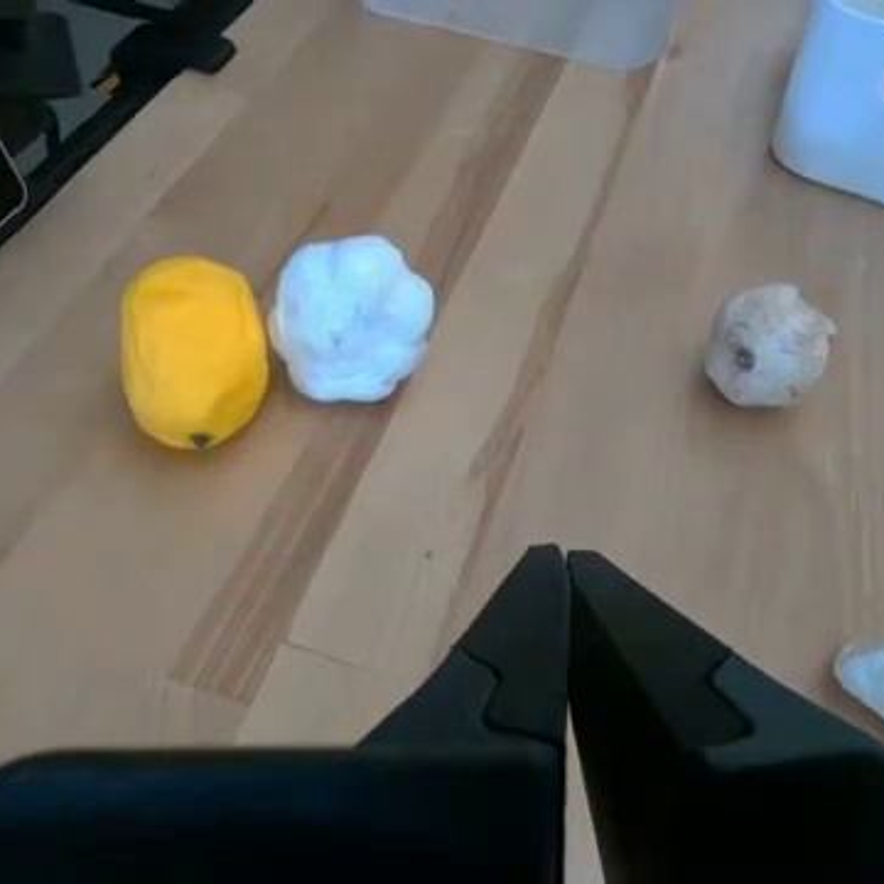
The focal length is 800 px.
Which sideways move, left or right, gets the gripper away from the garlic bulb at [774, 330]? left
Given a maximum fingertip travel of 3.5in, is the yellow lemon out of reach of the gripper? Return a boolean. true
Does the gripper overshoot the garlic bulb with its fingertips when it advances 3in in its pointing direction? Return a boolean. false
